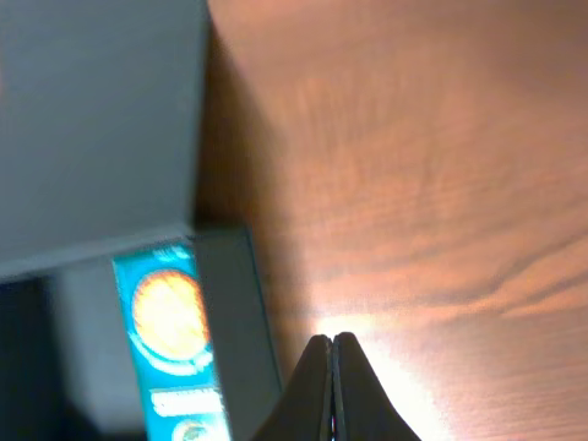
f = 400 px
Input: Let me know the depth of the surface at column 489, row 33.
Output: I'd estimate 10 in.
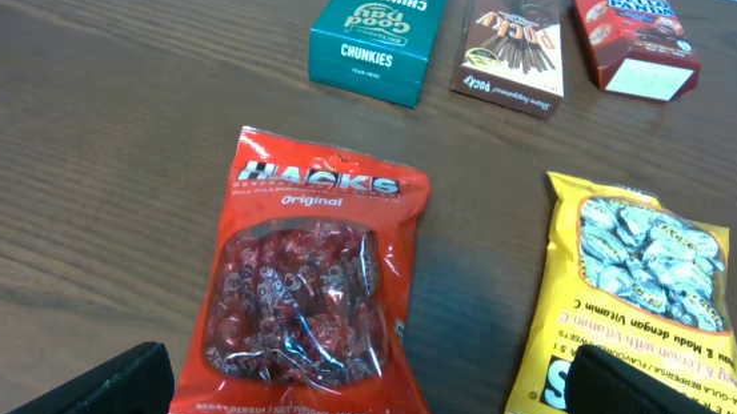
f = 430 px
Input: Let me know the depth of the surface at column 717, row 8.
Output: I'd estimate 19 in.
